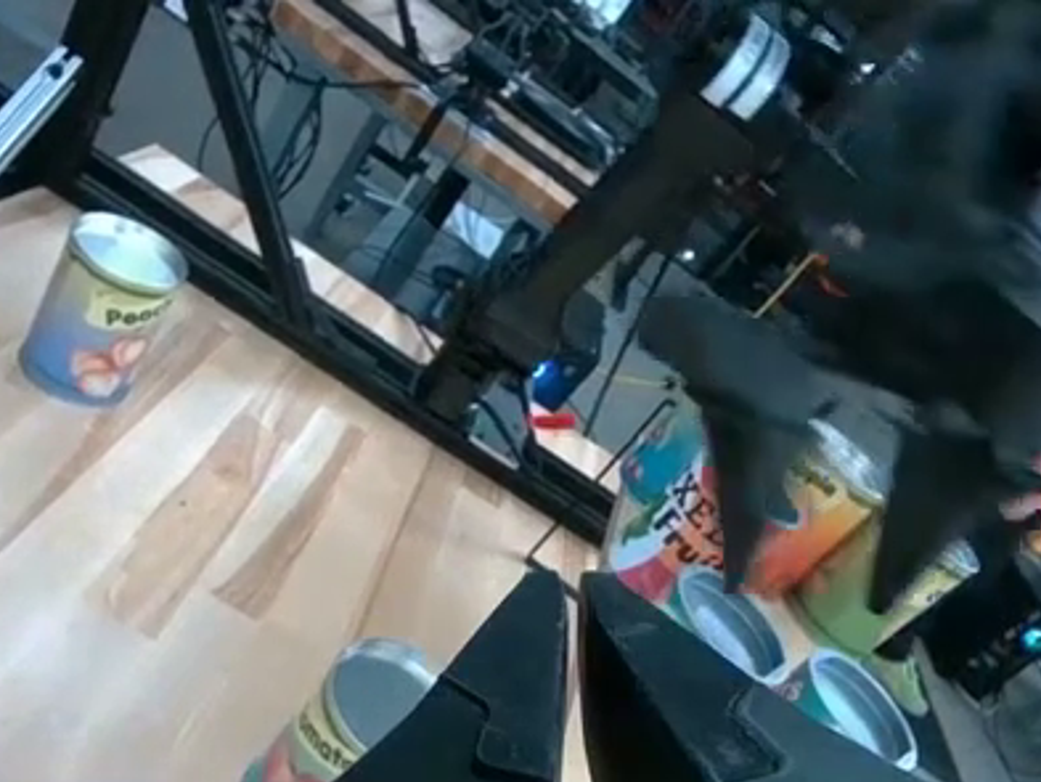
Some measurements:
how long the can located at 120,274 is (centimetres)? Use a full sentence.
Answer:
The overall length of the can located at 120,274 works out to 11.6 cm.
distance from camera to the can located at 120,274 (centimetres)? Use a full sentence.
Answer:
The depth of the can located at 120,274 is 48.5 cm.
